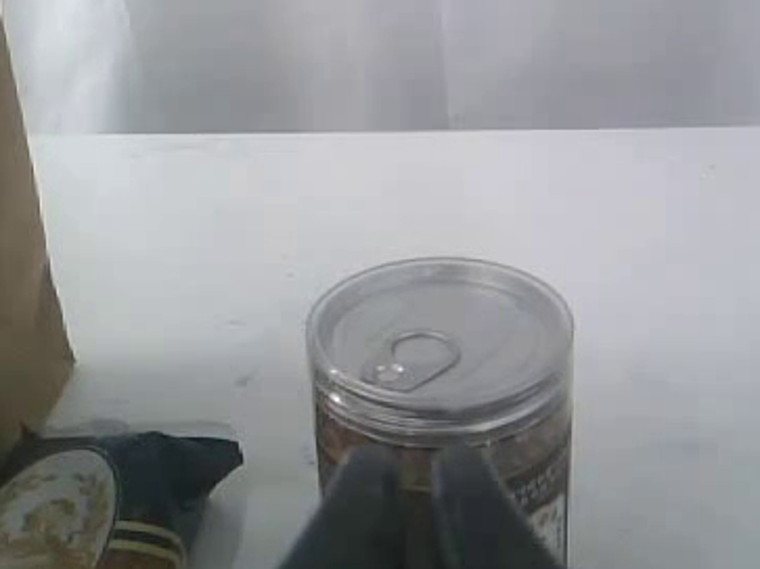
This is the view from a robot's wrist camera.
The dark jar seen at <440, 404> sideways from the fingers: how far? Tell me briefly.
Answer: Estimate: 1.2 cm right.
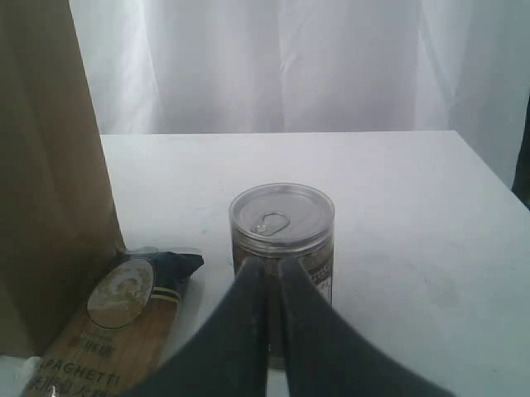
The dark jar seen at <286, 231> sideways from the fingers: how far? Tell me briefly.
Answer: Estimate: 1.5 cm right.
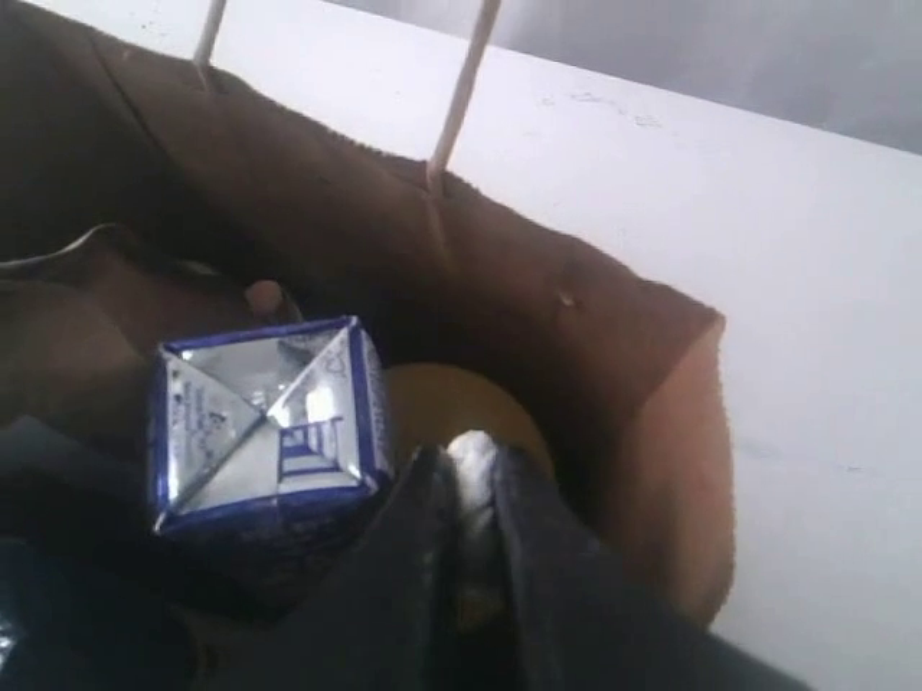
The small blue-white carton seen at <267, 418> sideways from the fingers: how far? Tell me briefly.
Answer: Estimate: 4.0 cm left.
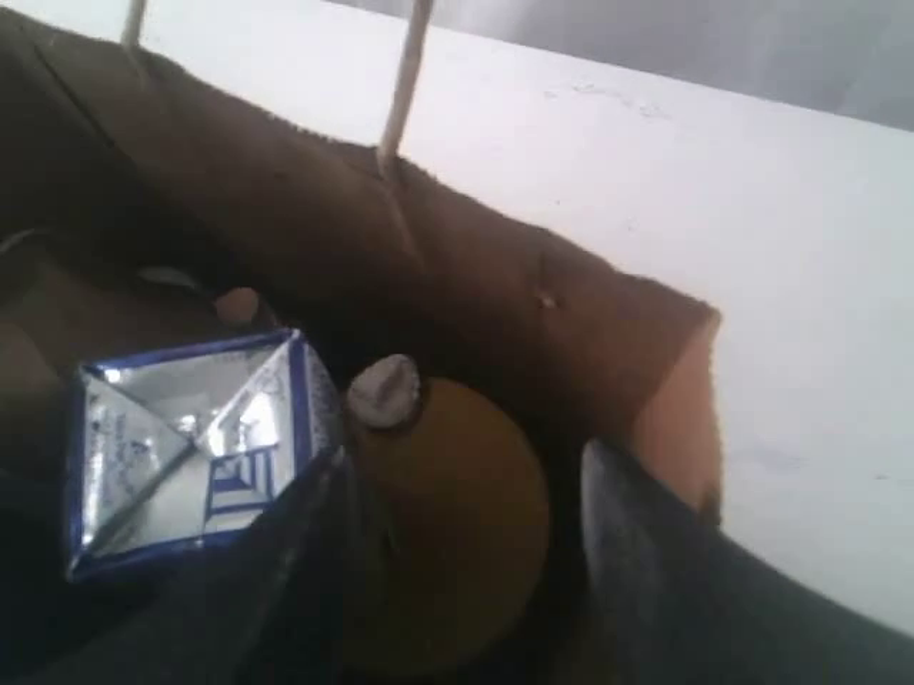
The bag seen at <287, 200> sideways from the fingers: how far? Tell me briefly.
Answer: Estimate: 4.5 cm left.
